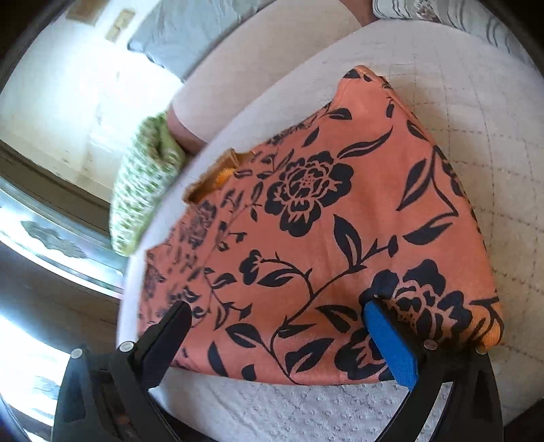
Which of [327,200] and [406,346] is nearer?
[406,346]

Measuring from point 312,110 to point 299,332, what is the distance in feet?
0.826

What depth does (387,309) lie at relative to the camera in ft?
0.270

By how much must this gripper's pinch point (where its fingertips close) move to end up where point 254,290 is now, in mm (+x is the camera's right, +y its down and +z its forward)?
(-15, 0, 13)

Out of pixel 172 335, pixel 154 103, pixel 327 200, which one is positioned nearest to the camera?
pixel 172 335

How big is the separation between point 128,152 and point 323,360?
850 mm

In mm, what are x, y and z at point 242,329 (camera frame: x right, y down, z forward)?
(-22, 61, 130)

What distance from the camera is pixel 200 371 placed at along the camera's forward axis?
0.150m

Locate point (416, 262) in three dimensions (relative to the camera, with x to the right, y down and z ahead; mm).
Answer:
(64, 11, 78)

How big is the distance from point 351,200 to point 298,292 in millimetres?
63

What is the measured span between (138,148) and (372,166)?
0.735 meters

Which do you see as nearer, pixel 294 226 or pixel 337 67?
pixel 294 226

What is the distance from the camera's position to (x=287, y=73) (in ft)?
1.352

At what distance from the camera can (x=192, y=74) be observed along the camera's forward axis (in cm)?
48.0

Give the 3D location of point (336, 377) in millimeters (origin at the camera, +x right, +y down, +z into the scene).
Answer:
(31, 70, 85)

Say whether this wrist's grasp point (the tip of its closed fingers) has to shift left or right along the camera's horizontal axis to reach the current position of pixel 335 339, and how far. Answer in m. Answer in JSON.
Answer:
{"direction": "right", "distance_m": 0.030}

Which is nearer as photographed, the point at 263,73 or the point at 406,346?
the point at 406,346

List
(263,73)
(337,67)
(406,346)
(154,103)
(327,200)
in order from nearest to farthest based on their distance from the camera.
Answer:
(406,346), (327,200), (337,67), (263,73), (154,103)

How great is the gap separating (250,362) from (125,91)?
43.24 inches

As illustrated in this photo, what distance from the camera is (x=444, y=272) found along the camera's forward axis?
0.213 ft

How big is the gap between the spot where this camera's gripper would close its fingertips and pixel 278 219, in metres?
0.056

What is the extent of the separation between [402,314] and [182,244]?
0.276m

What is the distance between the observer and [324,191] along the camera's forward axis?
0.434 feet

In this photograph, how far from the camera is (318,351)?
0.316 ft

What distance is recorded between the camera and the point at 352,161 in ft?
0.410

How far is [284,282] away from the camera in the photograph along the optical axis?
0.130 meters

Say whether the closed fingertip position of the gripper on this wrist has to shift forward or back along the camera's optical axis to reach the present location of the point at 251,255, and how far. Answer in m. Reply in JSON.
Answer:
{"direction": "forward", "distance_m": 0.029}
